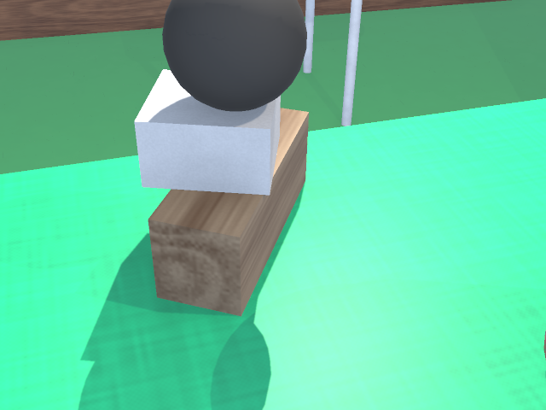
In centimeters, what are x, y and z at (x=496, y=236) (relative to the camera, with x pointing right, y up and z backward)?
(8.3, -1.2, -25.0)

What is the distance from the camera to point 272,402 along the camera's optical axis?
18.6 cm

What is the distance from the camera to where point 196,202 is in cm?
21.0

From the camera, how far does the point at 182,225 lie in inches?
7.86

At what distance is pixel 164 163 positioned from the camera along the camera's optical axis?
0.689 ft

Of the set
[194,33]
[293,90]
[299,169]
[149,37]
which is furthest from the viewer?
[149,37]

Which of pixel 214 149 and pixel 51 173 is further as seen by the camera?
pixel 51 173

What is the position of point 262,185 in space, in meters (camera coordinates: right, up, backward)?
(-0.003, 0.006, -0.211)

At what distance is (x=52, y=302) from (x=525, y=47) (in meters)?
2.514

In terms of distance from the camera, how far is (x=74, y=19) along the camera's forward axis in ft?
8.053

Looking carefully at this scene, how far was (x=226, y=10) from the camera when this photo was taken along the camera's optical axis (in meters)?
0.179

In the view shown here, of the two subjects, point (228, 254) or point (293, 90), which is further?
point (293, 90)

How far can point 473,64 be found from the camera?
2.313m

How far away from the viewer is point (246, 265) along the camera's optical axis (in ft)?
0.686

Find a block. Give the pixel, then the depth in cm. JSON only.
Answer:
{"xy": [205, 143], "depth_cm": 20.4}

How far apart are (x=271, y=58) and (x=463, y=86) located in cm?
210.1

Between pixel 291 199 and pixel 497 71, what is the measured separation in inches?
86.35
